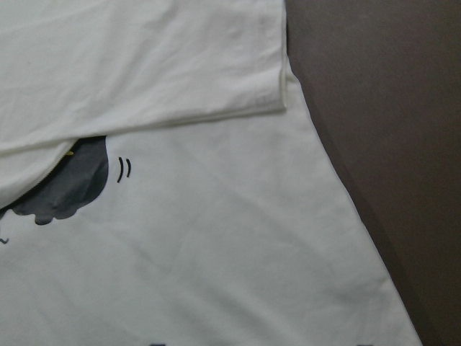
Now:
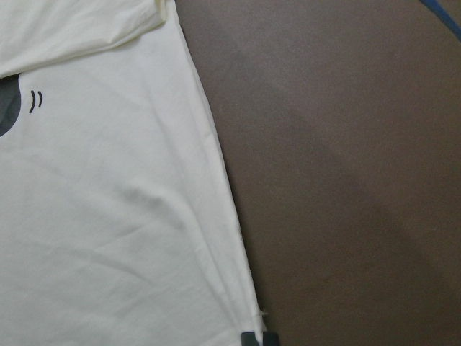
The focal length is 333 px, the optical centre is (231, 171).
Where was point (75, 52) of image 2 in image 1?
[168, 119]
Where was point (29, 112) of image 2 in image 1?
[117, 182]
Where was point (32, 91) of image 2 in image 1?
[119, 157]
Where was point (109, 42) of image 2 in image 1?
[208, 112]
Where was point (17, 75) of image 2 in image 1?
[104, 136]
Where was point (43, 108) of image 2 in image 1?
[132, 179]
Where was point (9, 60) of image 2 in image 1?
[96, 117]
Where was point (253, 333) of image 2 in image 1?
out of view
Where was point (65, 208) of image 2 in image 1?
[154, 300]
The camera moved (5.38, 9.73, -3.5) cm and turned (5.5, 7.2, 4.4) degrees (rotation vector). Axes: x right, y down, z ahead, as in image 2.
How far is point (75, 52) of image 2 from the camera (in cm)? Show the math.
Same point in image 1: (168, 119)
Lens distortion: small
With the camera's turn undone = (168, 119) rotated by (-5.5, -7.2, -4.4) degrees = (122, 157)
Disparity in y = 157 - 52 = 105 px
Pixels from centre = 157 - 171 = -14 px
Depth = (focal length * move down - pixels from centre * move ahead) / disparity = (333 * 9.73 - (-14) * (-3.5)) / 105 = (3240.09 - 49) / 105 = 3191.09 / 105 = 30.4 cm
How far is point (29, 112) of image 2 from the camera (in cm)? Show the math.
Same point in image 1: (117, 182)
Lens distortion: small
With the camera's turn undone = (117, 182) rotated by (-5.5, -7.2, -4.4) degrees = (69, 227)
Disparity in y = 227 - 112 = 115 px
Pixels from centre = 227 - 171 = 56 px
Depth = (focal length * move down - pixels from centre * move ahead) / disparity = (333 * 9.73 - 56 * (-3.5)) / 115 = (3240.09 - (-196)) / 115 = 3436.09 / 115 = 29.9 cm
